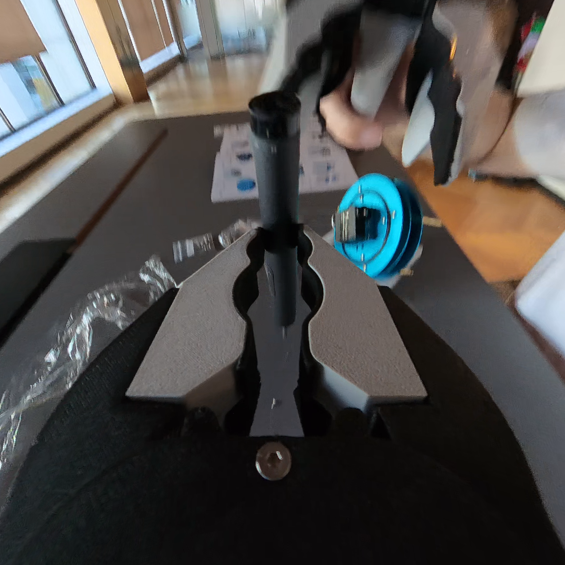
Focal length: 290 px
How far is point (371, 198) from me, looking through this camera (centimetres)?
33.0cm
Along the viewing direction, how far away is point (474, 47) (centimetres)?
11.1cm
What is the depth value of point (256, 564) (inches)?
1.7in
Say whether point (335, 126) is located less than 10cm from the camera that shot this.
No
